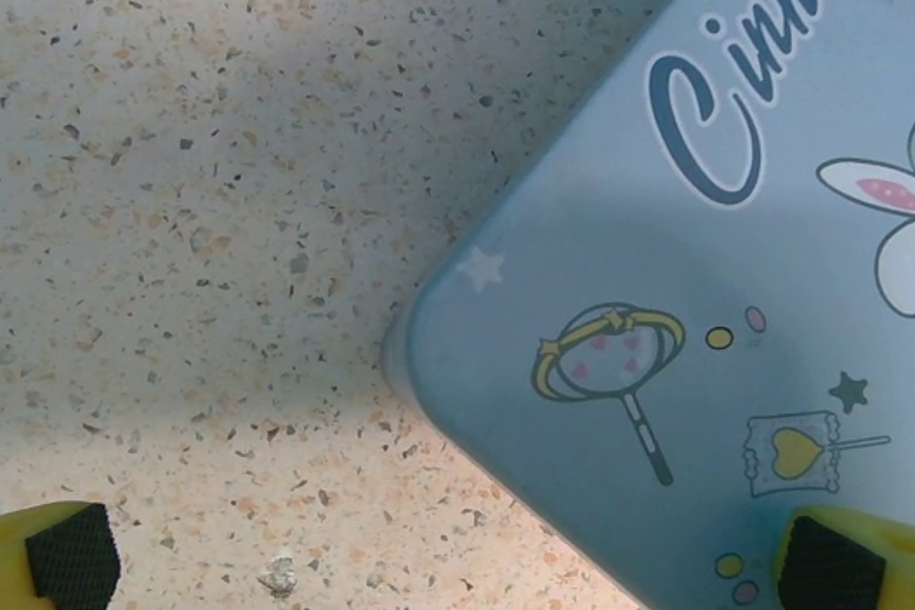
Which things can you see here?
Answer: A light blue case with cartoon drawings, a speckled countertop, and two yellow and black gripper tips.
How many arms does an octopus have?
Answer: Eight arms
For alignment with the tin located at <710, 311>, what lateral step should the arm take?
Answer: 3.7cm right, roughly.
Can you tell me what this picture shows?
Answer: It's a close-up view from above of a pale blue rounded case decorated with sweets, stars and part of a white cartoon character, resting on a speckled surface between two gripper fingers.
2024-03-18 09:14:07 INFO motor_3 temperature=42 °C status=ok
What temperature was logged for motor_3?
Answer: The log gives motor_3 a temperature of 42 °C.
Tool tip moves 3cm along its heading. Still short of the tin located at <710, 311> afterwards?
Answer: nope
